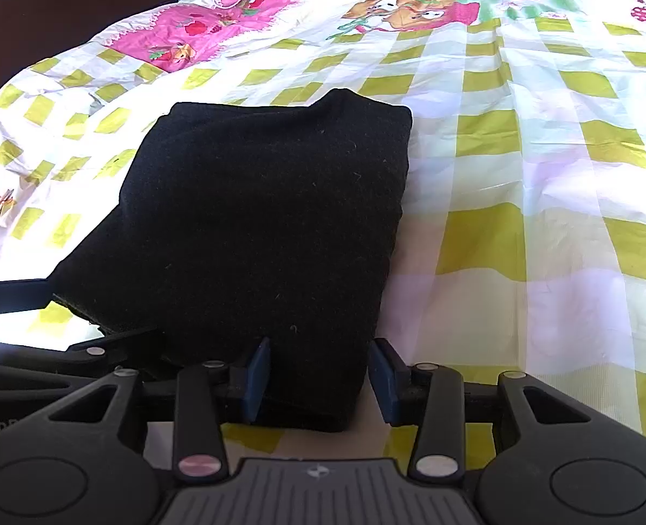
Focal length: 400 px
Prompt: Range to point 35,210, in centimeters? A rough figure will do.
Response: 47 centimeters

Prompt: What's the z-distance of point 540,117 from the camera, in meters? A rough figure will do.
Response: 0.29 meters

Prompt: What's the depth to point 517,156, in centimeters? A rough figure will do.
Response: 26 centimeters

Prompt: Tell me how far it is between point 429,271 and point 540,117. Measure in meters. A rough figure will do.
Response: 0.19 meters

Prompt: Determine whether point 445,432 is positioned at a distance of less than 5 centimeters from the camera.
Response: no

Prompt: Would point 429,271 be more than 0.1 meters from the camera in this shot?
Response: yes

